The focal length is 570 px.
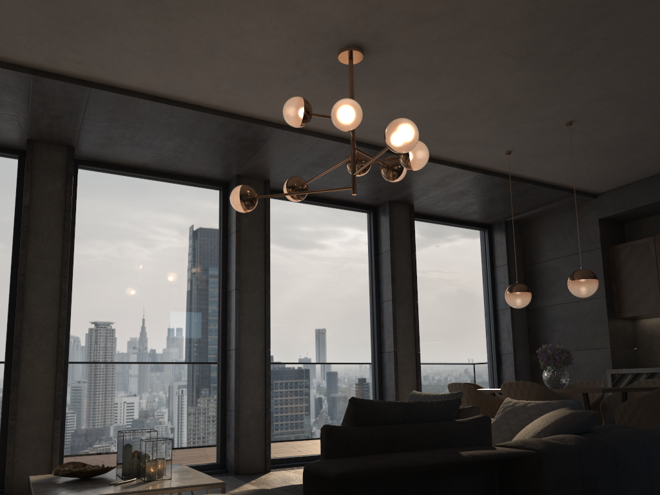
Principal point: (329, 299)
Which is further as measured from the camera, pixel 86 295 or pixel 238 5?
pixel 86 295

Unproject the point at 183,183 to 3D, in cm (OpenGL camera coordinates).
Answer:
(-152, 121, -591)

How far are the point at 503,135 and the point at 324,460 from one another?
164 inches

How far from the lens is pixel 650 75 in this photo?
4.22 metres

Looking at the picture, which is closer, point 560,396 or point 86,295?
point 560,396

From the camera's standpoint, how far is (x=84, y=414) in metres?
5.15

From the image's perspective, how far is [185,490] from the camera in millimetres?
2998

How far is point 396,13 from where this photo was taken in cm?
346

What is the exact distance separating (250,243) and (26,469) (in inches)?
112

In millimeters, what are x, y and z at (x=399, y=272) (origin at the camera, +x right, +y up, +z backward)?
(825, 326, -6774)

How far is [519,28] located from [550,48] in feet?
1.21

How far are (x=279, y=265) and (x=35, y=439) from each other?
290 cm

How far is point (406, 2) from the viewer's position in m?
3.36

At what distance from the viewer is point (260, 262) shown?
19.4 feet

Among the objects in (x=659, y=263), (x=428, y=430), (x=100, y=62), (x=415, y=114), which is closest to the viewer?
(x=428, y=430)

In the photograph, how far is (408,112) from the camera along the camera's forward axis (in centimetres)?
472

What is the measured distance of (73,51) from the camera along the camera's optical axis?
3.78 meters

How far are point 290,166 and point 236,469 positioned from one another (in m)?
3.01

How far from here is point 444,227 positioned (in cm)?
758

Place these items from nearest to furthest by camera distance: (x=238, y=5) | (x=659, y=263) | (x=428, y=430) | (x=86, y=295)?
(x=428, y=430) < (x=238, y=5) < (x=86, y=295) < (x=659, y=263)

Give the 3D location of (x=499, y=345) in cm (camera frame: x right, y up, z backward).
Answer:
(229, -61, -767)

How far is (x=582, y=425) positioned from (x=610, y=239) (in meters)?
5.11

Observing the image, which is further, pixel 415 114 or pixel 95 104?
pixel 415 114
